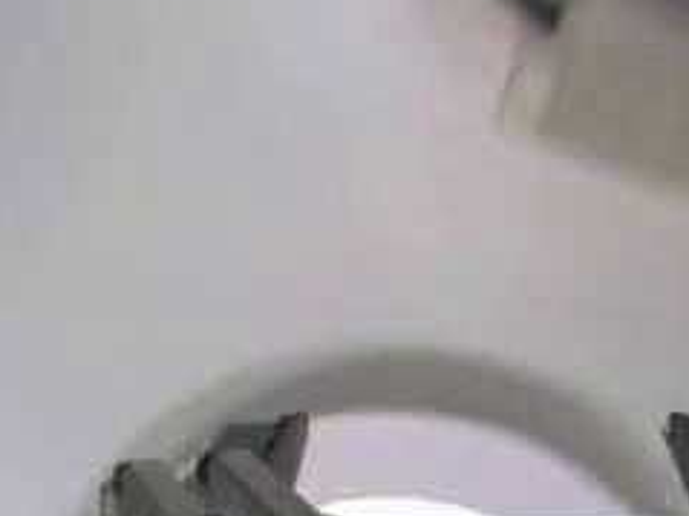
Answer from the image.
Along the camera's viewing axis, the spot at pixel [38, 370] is 43.3 cm out.
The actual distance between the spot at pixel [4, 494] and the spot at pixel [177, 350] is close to 9.5 cm.
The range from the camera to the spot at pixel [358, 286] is 42.9 cm.
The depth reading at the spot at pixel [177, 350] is 43.1 cm.
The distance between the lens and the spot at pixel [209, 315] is 43.1 cm.
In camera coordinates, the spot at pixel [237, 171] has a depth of 43.1 cm.
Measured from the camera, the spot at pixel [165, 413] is 43.1 cm away.
